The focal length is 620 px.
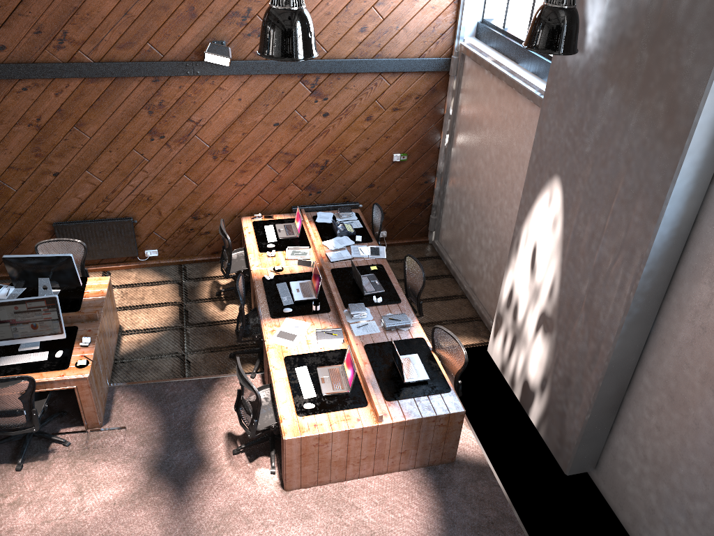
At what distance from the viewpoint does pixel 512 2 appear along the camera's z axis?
815cm

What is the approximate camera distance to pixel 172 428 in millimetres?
6451

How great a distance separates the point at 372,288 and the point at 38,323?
11.8 feet

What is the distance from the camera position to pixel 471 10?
26.5 ft

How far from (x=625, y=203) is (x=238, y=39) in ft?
16.5

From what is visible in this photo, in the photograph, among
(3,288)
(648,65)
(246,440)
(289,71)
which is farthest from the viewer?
(289,71)

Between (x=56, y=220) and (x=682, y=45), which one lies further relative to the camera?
(x=56, y=220)

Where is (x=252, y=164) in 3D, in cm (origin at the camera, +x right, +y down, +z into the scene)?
(-144, -142, 850)

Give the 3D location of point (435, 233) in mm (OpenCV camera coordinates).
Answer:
(1229, -541, 9688)

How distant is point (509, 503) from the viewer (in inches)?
233

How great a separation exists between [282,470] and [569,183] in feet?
12.4

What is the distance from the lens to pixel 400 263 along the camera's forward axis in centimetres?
936

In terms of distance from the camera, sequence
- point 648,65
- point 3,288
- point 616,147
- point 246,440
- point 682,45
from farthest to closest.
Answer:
point 3,288
point 246,440
point 616,147
point 648,65
point 682,45

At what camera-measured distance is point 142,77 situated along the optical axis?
754cm

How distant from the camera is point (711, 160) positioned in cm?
430

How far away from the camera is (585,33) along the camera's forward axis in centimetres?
514

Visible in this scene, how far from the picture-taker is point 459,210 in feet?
29.0

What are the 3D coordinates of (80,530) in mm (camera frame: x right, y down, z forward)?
(-2429, 2307, 5433)

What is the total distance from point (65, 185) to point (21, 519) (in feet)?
13.9

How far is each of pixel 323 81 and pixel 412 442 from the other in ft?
15.6

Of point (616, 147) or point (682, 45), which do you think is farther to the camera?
point (616, 147)

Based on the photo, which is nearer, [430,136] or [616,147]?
[616,147]

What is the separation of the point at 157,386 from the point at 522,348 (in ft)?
13.3
